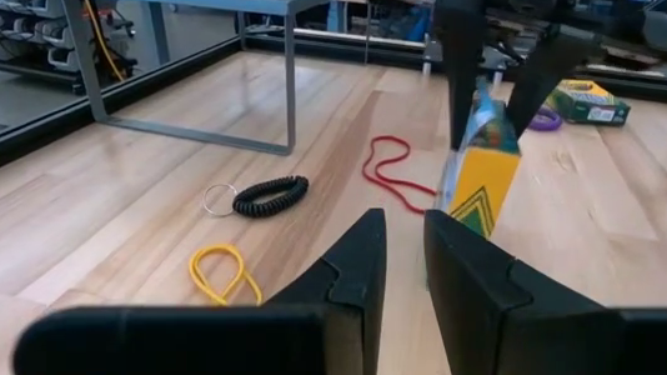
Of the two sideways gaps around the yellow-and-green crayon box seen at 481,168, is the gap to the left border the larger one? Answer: yes
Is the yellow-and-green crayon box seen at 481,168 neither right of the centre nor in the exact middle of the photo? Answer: no
